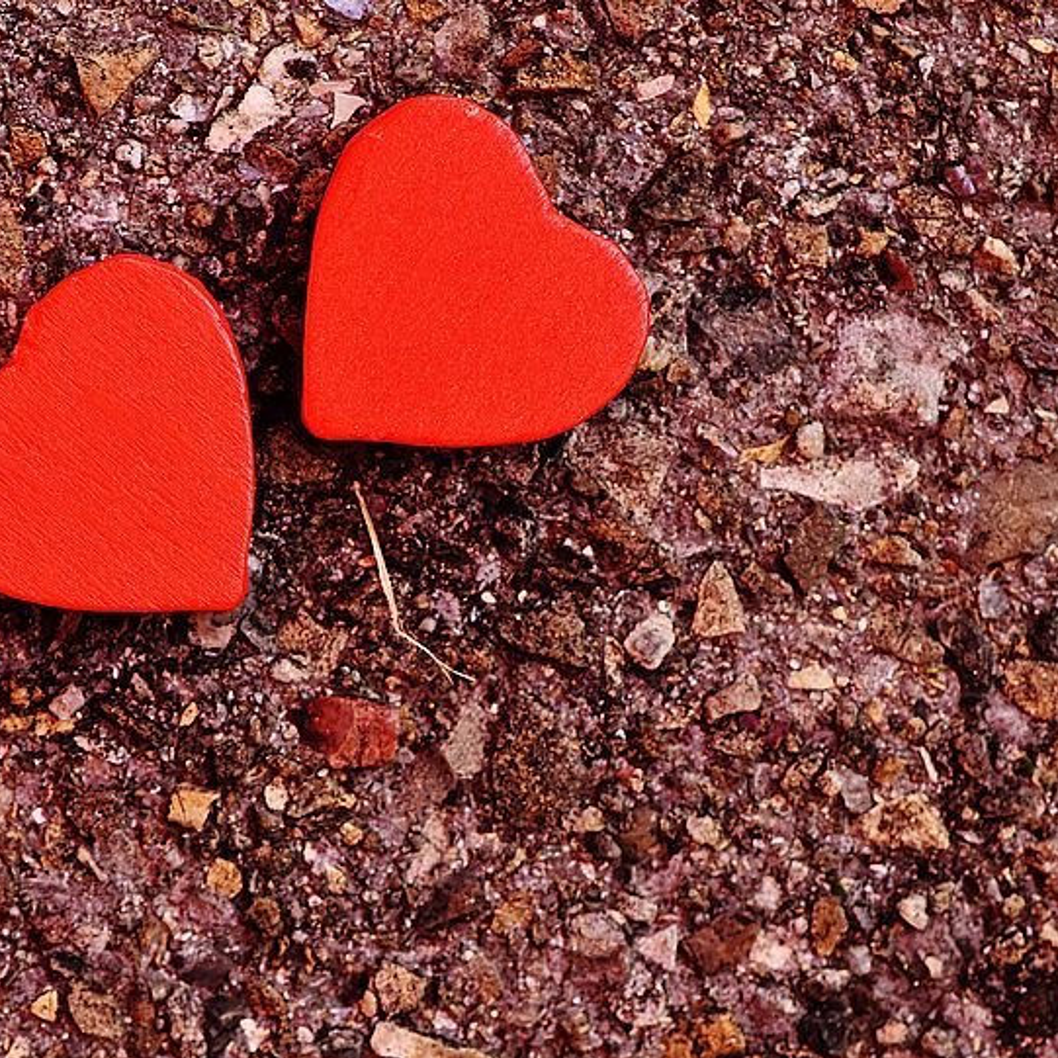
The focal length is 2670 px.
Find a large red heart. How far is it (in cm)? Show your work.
Pixel: (102, 454)
Opposite edges: (0, 591), (208, 294)
Span in the image = √((208 - 0)² + (591 - 294)²) = 363 px
Real span ≈ 1.8 cm
Distance from the camera = focal length · real span / span in the image = 2670 · 1.8 / 363 = 13.2 cm
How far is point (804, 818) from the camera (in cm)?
13.7
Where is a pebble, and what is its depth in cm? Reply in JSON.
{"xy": [843, 482], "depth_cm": 13.7}
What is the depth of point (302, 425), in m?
0.133
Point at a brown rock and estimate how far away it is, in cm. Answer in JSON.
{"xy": [429, 1053], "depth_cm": 13.4}
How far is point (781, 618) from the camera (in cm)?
13.7
